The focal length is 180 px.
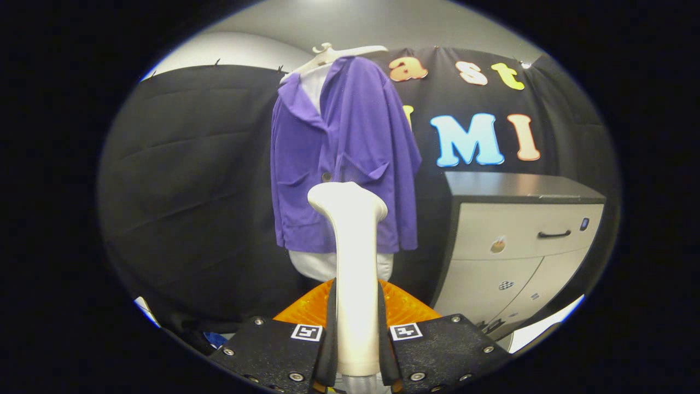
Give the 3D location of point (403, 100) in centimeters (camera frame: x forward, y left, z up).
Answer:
(79.5, -25.4, 64.4)

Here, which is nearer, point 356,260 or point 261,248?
point 356,260

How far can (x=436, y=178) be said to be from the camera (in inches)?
32.23

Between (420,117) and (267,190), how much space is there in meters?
0.969

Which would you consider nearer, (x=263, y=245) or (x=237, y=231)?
(x=237, y=231)

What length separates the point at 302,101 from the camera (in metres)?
0.375

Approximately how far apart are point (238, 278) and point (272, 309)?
1.240 ft

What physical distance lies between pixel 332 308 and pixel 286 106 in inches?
18.95

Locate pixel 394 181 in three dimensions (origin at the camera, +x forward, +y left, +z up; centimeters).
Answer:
(36.2, -7.8, 5.3)

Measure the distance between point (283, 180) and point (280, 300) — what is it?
1.037m

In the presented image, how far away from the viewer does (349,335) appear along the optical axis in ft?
0.258

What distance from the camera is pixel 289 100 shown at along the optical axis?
1.216 feet

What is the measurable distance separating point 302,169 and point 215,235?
70.7 cm

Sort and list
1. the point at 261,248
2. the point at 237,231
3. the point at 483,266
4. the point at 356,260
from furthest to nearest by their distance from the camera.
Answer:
the point at 261,248 > the point at 237,231 > the point at 483,266 > the point at 356,260

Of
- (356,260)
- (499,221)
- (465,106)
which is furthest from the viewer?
(465,106)

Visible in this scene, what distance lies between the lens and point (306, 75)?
1.176 feet

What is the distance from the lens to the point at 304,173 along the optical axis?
424 millimetres

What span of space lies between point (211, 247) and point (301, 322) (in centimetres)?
95.3

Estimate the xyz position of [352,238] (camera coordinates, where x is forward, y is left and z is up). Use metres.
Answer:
(0.136, 0.003, -0.031)

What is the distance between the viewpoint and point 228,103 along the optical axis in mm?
657

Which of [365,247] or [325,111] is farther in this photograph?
[325,111]

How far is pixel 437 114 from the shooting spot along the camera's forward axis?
74.2cm

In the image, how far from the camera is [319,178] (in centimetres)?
40.0
